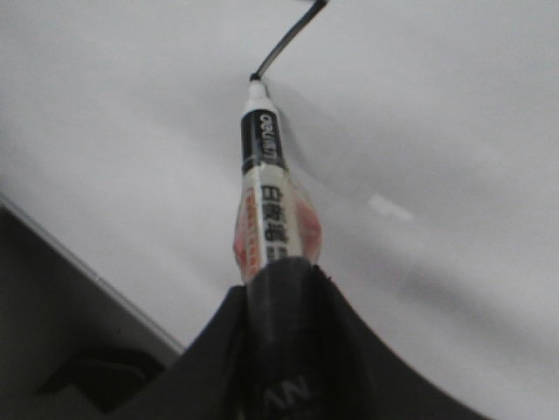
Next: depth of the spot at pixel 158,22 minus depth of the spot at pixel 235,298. 0.123 m
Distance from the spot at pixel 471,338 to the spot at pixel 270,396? 0.157 m
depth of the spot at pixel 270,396 0.066 m
